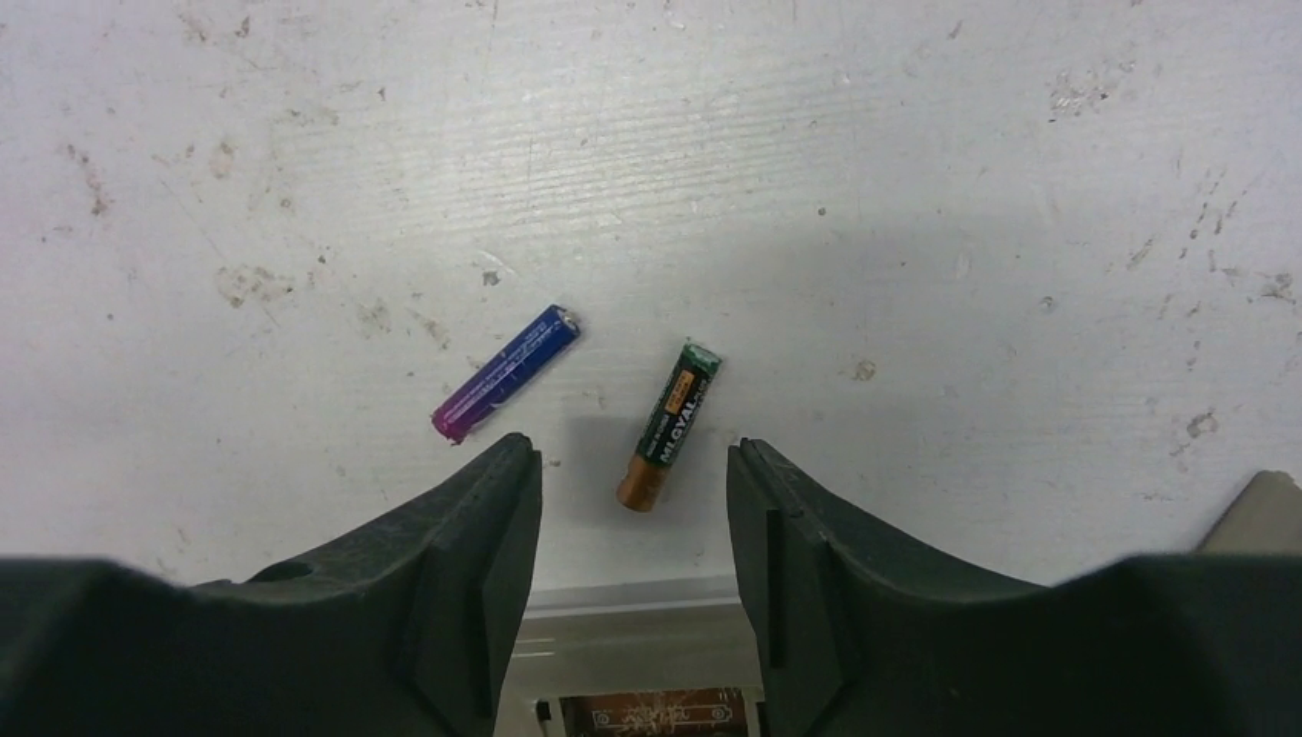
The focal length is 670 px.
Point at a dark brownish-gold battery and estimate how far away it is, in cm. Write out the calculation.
Location: (676, 410)
Edge pixels: (629, 507), (705, 349)
Apparent span = sqrt((705 - 629)**2 + (507 - 349)**2) = 175 px
Actual span ~ 4.3 cm
Distance = focal length * actual span / apparent span = 670 * 4.3 / 175 = 16.5 cm
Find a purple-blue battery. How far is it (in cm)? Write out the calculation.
Location: (544, 338)
Edge pixels: (441, 432), (571, 315)
Apparent span = sqrt((571 - 441)**2 + (432 - 315)**2) = 175 px
Actual span ~ 4.4 cm
Distance = focal length * actual span / apparent span = 670 * 4.4 / 175 = 16.8 cm
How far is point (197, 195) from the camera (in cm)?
17.2
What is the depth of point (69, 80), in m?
0.171
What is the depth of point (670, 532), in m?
0.174
